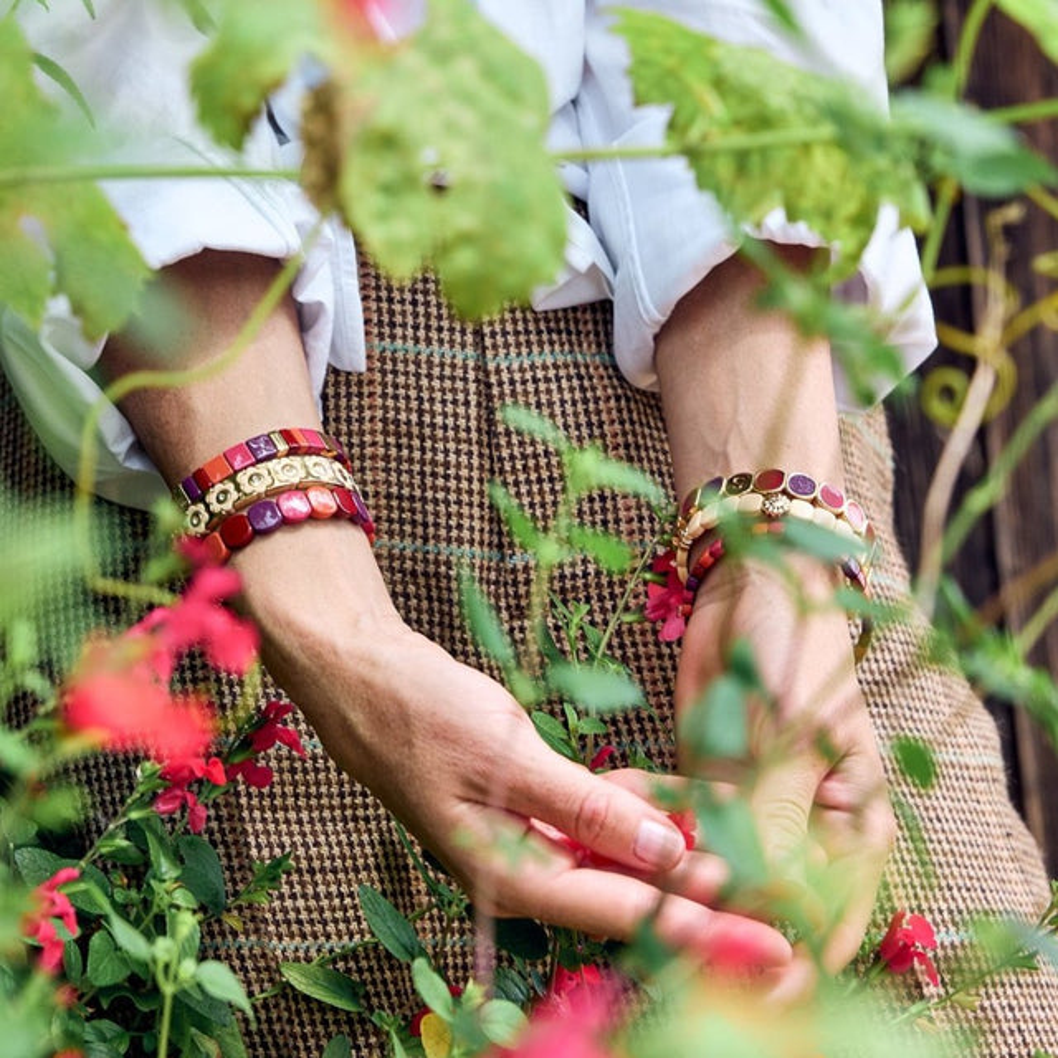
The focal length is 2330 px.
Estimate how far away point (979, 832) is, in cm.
92.5
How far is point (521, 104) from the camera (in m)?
0.453
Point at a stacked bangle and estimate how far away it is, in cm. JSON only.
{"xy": [769, 518], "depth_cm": 78.8}
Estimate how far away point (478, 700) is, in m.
0.706
